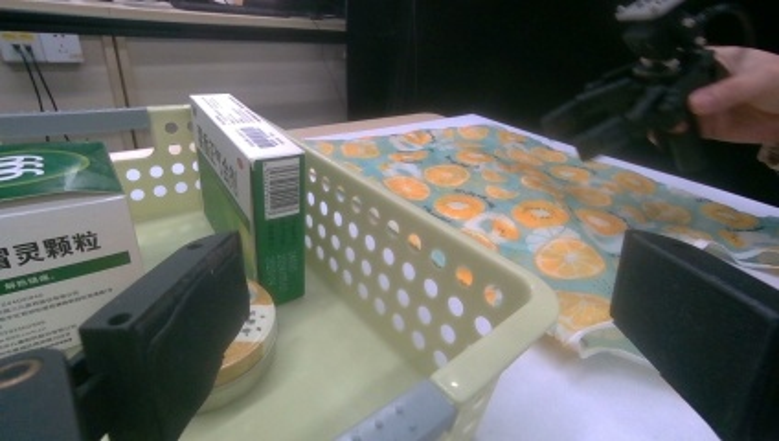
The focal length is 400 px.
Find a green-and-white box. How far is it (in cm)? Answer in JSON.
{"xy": [68, 243], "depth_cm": 16.9}
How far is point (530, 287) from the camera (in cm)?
14.0
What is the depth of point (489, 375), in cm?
10.4
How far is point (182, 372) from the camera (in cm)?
6.7
